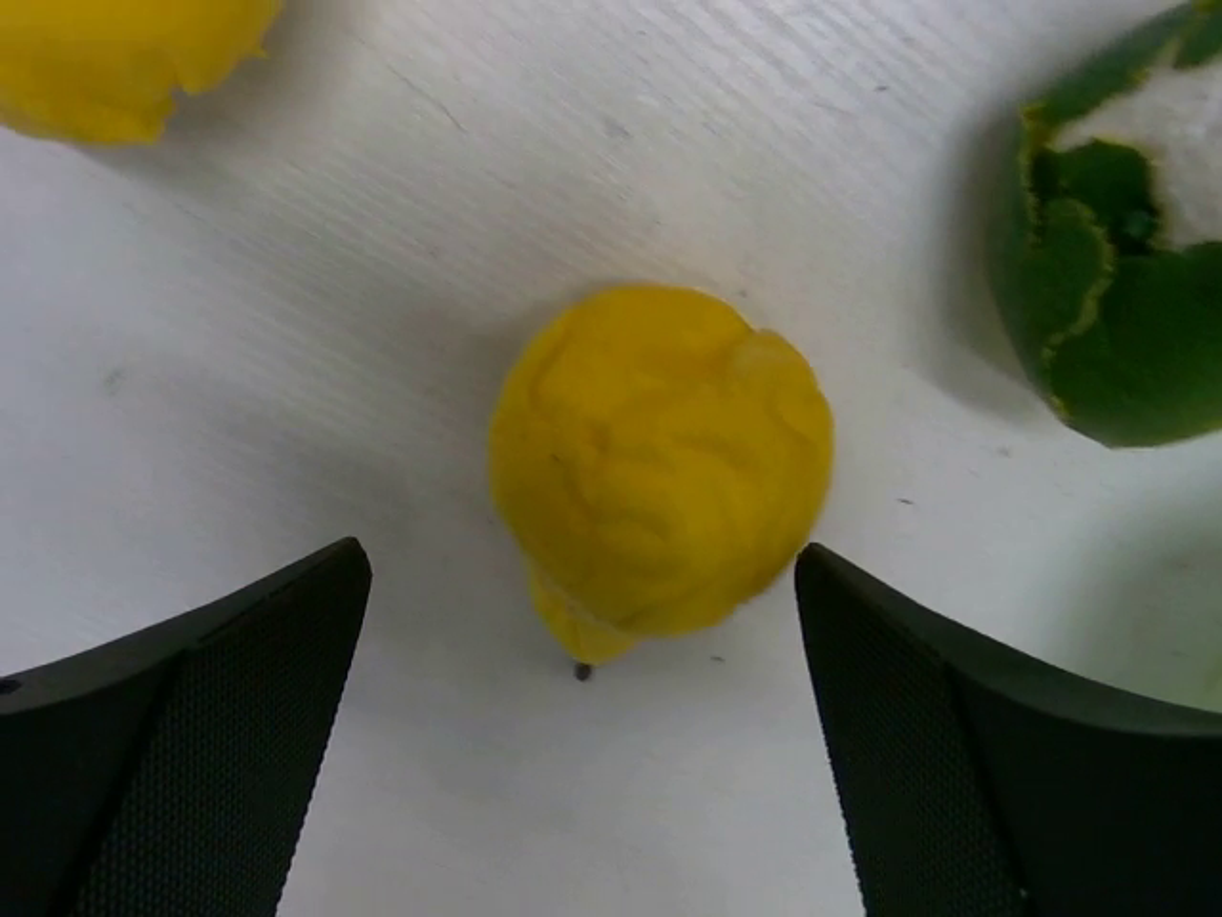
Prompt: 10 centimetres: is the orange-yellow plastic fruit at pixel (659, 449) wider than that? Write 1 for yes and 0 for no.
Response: 0

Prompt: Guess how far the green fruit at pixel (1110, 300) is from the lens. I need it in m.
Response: 0.122 metres

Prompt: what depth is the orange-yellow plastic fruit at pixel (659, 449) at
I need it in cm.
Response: 12.5 centimetres

